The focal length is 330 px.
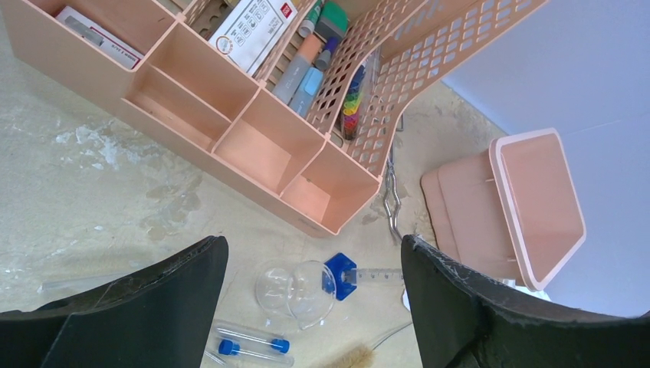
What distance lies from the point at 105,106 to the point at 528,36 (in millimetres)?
634

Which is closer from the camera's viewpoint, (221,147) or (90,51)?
(90,51)

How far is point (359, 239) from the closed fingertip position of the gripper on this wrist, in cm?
30.9

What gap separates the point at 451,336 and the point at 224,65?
270mm

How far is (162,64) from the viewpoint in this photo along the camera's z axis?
0.30 metres

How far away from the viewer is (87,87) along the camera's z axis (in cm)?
26.4

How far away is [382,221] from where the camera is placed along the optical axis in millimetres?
484

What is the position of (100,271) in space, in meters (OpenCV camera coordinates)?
(-0.188, 0.068, 0.266)

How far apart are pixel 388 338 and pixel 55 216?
0.40m

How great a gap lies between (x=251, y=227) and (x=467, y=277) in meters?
0.29

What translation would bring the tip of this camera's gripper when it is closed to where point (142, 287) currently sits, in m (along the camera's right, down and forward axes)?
(-0.041, 0.001, -0.064)

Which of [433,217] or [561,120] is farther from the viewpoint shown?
[561,120]

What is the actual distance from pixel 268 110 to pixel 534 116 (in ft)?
2.37

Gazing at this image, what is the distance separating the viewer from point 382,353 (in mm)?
436

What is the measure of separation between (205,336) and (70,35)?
0.22 metres

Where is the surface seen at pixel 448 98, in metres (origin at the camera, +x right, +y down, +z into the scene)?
(0.244, -0.182, 0.674)

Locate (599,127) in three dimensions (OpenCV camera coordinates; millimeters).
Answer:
(654, -144, 788)

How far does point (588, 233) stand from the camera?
744mm

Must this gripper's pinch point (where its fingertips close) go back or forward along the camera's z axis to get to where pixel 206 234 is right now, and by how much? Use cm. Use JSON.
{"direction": "forward", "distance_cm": 17.6}

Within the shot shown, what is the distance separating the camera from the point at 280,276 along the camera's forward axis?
36.6cm

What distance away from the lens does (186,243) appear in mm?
311

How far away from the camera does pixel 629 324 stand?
40 mm

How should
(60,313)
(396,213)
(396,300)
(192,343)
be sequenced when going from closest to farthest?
(60,313) < (192,343) < (396,300) < (396,213)

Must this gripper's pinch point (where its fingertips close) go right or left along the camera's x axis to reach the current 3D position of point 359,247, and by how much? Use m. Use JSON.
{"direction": "right", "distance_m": 0.048}

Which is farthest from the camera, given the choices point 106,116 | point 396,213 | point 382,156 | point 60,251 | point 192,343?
point 396,213

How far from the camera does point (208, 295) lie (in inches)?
4.84

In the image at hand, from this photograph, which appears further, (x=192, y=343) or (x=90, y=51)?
(x=90, y=51)
